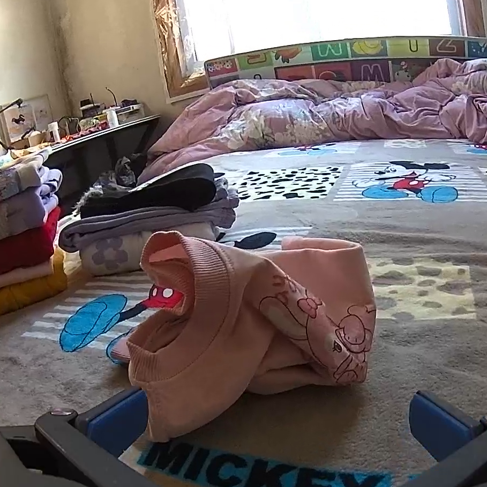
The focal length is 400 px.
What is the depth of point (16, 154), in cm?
117.4
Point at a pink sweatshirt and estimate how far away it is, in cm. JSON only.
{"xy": [283, 320], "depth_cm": 27.5}
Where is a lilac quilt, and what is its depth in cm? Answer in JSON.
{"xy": [482, 100], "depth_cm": 117.7}
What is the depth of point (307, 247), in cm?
36.3
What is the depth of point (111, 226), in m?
0.55
